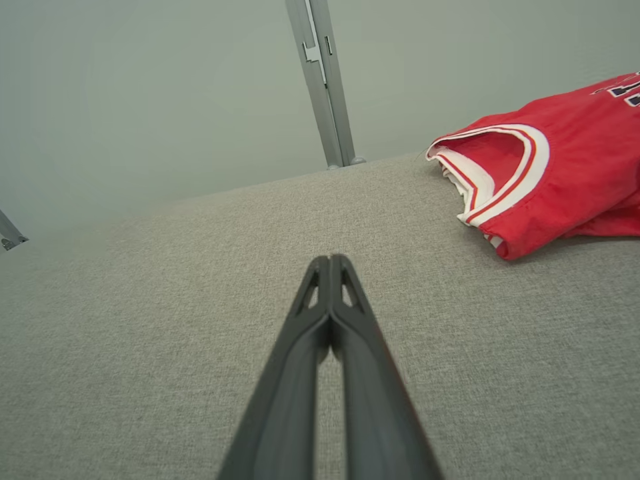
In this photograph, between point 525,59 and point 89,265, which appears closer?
point 89,265

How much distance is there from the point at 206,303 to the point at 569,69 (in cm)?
72.8

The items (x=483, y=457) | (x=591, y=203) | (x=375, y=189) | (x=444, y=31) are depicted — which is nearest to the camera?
(x=483, y=457)

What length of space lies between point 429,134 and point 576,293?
55.3 cm

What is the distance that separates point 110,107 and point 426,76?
61.7 cm

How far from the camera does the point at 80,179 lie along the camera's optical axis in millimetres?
726

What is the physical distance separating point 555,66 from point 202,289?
707mm

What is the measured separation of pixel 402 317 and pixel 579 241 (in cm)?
13.8

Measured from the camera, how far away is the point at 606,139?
0.720 feet

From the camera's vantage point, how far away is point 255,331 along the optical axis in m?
0.224

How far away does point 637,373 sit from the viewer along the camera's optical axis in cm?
15.6

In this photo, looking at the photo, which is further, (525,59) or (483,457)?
(525,59)

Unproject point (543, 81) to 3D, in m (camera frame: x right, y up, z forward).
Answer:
(0.415, 0.296, 0.603)

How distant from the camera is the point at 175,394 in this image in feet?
0.661

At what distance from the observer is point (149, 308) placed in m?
0.271

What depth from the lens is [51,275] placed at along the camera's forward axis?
36.2 centimetres

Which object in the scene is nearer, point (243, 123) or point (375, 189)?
point (375, 189)

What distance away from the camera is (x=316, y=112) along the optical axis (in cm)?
65.6

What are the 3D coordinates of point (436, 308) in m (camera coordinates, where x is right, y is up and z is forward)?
(0.073, -0.043, 0.207)

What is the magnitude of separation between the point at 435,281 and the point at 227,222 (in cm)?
23.0

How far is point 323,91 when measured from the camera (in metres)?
0.634

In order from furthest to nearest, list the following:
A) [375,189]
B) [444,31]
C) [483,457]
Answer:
[444,31] → [375,189] → [483,457]

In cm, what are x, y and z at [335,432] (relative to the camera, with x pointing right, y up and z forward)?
(0.7, -9.6, 16.4)
